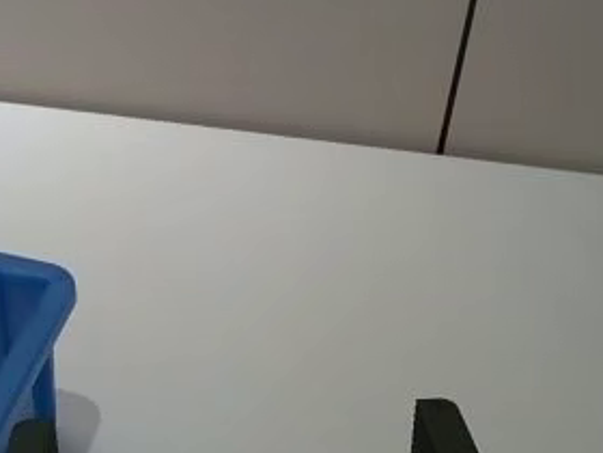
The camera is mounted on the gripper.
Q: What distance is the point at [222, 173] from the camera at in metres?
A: 0.512 meters
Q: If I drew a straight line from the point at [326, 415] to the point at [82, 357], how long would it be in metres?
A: 0.111 meters
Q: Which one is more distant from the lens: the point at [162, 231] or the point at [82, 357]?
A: The point at [162, 231]
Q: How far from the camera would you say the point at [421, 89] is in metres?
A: 0.546 meters
